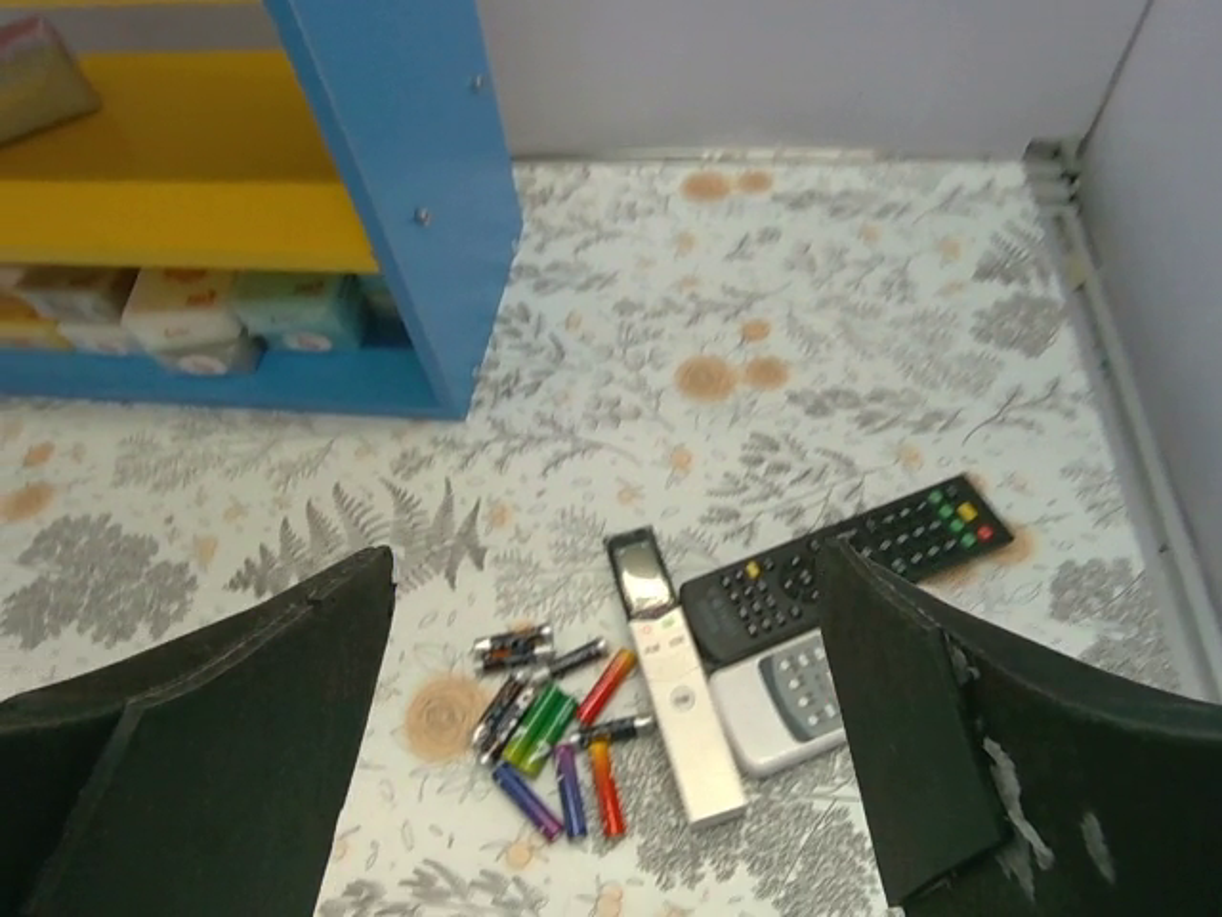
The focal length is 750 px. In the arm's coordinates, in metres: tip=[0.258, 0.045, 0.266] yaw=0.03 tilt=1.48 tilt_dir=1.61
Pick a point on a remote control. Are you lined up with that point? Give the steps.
Remote control: at (697, 749)
Spot straight below the gripper: (655, 809)
Offset right in the picture ~ 0.022 m
Offset up in the picture ~ 0.021 m
Picture right, in the arm's axes = (cos(yaw), sin(yaw)) = (cos(0.03), sin(0.03)) = (1.000, 0.030)
Picture up, in the arm's axes = (-sin(yaw), cos(yaw)) = (-0.030, 1.000)
Move = offset right * picture right + offset up * picture up = 0.022 * (1.000, 0.030) + 0.021 * (-0.030, 1.000) = (0.021, 0.022) m
New position = tip + move = (0.258, 0.045) + (0.021, 0.022) = (0.279, 0.067) m
Distance to move = sqrt(0.021**2 + 0.022**2) = 0.030 m
Lined up (within 0.02 m)? 0.030 >= 0.02, so no
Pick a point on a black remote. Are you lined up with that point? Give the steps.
Black remote: at (757, 602)
Spot straight below the gripper: (655, 809)
Offset right in the picture ~ 0.056 m
Offset up in the picture ~ 0.092 m
Picture right, in the arm's axes = (cos(yaw), sin(yaw)) = (cos(0.03), sin(0.03)) = (1.000, 0.030)
Picture up, in the arm's axes = (-sin(yaw), cos(yaw)) = (-0.030, 1.000)
Move = offset right * picture right + offset up * picture up = 0.056 * (1.000, 0.030) + 0.092 * (-0.030, 1.000) = (0.053, 0.094) m
New position = tip + move = (0.258, 0.045) + (0.053, 0.094) = (0.311, 0.139) m
Distance to move = sqrt(0.053**2 + 0.094**2) = 0.108 m
Lined up (within 0.02 m)? 0.108 >= 0.02, so no
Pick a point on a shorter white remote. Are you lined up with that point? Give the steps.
Shorter white remote: at (774, 698)
Spot straight below the gripper: (655, 809)
Offset right in the picture ~ 0.060 m
Offset up in the picture ~ 0.046 m
Picture right, in the arm's axes = (cos(yaw), sin(yaw)) = (cos(0.03), sin(0.03)) = (1.000, 0.030)
Picture up, in the arm's axes = (-sin(yaw), cos(yaw)) = (-0.030, 1.000)
Move = offset right * picture right + offset up * picture up = 0.060 * (1.000, 0.030) + 0.046 * (-0.030, 1.000) = (0.059, 0.048) m
New position = tip + move = (0.258, 0.045) + (0.059, 0.048) = (0.317, 0.093) m
Distance to move = sqrt(0.059**2 + 0.048**2) = 0.076 m
Lined up (within 0.02 m)? 0.076 >= 0.02, so no
